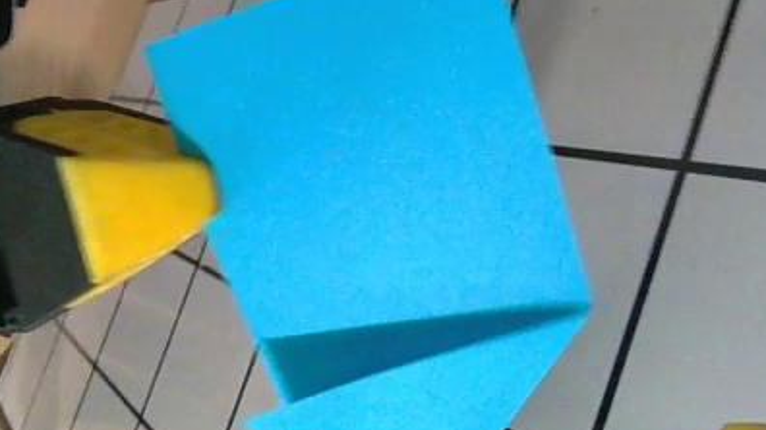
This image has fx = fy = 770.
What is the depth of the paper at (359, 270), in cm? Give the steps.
True span ≈ 9.2 cm
Edge pixels: (238, 305), (566, 213)
Span in the image = sqrt((566 - 238)^2 + (305 - 213)^2) = 341 px
Distance = focal length * true span / span in the image = 770 * 9.2 / 341 = 20.8 cm
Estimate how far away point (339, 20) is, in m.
0.181
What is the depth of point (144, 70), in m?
0.682
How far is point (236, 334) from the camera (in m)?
0.411
